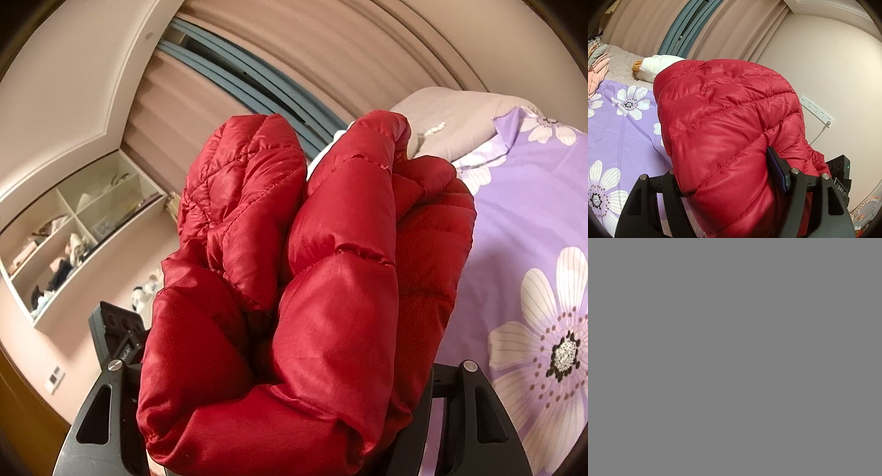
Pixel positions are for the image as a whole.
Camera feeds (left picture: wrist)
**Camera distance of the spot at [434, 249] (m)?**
Around 0.086 meters

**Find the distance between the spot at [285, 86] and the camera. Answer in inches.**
Around 41.6 inches

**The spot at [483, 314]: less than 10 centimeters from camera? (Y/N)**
N

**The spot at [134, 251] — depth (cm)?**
Around 144.8 centimeters

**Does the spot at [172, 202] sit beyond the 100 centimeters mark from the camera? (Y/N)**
Y

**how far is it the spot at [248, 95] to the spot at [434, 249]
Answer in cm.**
Around 147.1 centimeters

